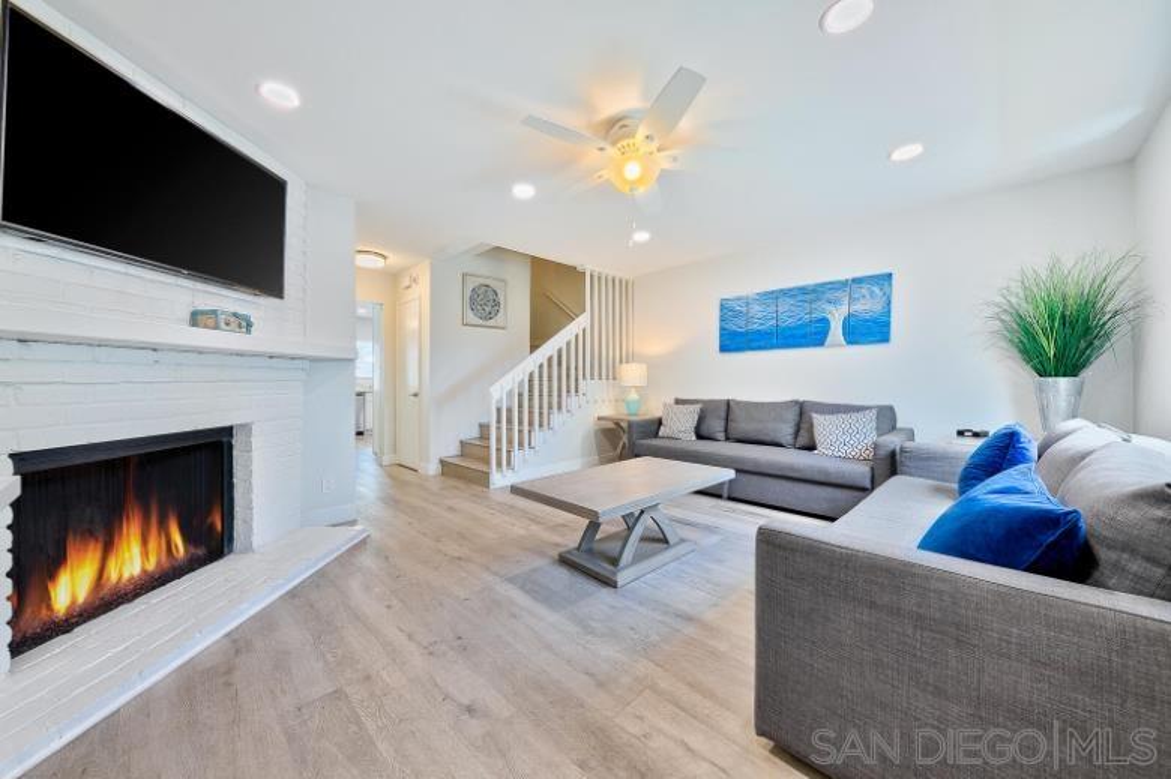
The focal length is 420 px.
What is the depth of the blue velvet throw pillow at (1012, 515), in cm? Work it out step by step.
Opposite edges: (921, 536), (1086, 570)
Actual span ~ 38.7 cm
Apparent span = sqrt((1086 - 921)**2 + (570 - 536)**2) = 168 px
Depth = focal length * actual span / apparent span = 420 * 38.7 / 168 = 96.8 cm
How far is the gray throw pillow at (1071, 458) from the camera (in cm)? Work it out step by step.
Opposite edges: (1048, 489), (1116, 432)
Actual span ~ 34.2 cm
Apparent span = sqrt((1116 - 1048)**2 + (489 - 432)**2) = 89 px
Depth = focal length * actual span / apparent span = 420 * 34.2 / 89 = 161.4 cm
